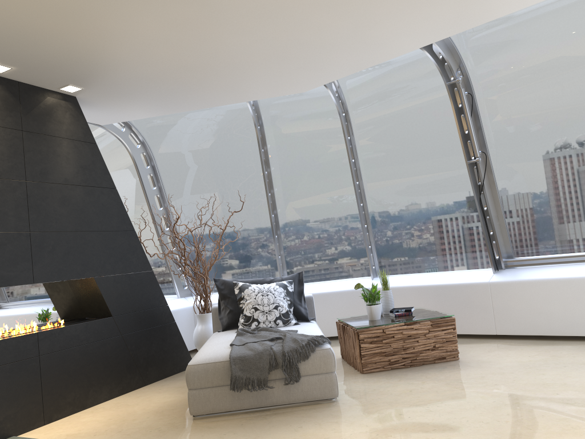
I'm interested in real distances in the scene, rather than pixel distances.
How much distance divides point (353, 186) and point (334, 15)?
322 centimetres

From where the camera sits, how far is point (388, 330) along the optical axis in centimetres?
470

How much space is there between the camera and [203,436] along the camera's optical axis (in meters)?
3.45

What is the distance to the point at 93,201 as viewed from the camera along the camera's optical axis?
4.89 metres

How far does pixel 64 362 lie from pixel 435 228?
4366mm

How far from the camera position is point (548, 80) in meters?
5.09

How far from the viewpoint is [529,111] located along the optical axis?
527 cm

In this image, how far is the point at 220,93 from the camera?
17.2 ft

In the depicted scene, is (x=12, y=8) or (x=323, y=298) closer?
(x=12, y=8)

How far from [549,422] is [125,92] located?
441 centimetres

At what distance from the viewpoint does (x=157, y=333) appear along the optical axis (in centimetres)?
542

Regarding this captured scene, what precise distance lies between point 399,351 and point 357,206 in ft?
8.43

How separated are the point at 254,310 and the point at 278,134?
262cm

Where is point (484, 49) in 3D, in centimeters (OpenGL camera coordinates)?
(198, 175, -522)

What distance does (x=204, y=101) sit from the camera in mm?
5451

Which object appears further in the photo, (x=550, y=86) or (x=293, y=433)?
(x=550, y=86)

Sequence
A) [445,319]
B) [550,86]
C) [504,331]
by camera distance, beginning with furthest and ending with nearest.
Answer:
[504,331]
[550,86]
[445,319]

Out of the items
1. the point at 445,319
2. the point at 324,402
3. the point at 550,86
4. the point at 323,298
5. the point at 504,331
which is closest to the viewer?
the point at 324,402

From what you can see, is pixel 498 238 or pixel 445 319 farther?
pixel 498 238

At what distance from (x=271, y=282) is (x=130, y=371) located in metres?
1.68

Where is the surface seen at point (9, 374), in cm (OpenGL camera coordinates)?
(-220, -121, -395)

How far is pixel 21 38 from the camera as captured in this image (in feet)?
11.8

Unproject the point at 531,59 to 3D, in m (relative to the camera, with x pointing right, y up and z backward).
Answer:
(2.40, 1.61, -5.09)
